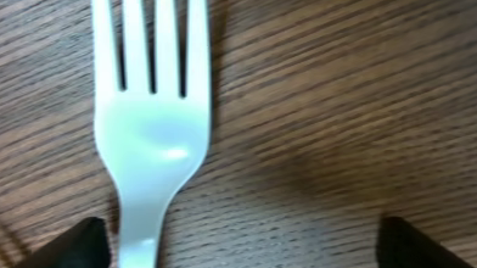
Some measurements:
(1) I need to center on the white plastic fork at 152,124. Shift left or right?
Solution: Left.
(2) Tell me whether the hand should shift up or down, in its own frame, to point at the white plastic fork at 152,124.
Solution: Up.
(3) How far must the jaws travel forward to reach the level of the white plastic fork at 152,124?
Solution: About 0.010 metres.
